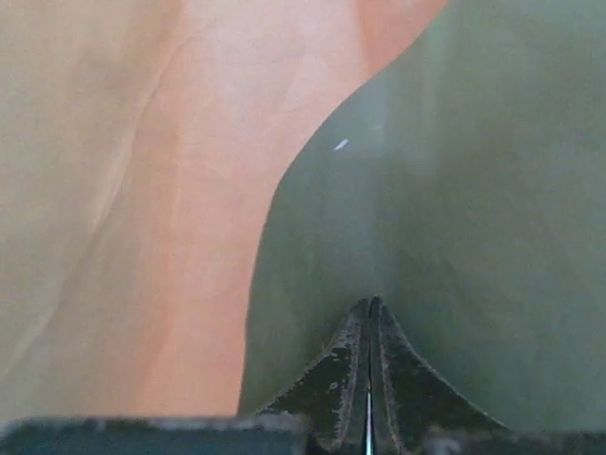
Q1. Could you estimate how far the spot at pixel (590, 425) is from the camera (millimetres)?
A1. Around 106 millimeters.

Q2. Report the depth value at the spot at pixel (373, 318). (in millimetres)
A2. Around 129 millimeters.

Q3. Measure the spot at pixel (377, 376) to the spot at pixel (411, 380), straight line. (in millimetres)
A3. Around 6 millimeters.

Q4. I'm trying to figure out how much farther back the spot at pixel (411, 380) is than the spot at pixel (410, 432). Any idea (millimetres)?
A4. Around 23 millimeters.

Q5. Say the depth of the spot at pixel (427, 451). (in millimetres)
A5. Around 33 millimeters.

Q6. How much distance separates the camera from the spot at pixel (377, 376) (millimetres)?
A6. Around 93 millimeters.

